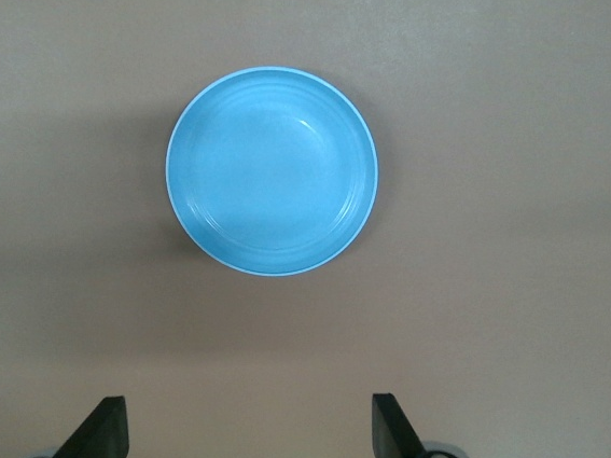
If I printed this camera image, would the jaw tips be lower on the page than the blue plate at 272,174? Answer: yep
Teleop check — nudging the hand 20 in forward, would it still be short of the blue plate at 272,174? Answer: nope
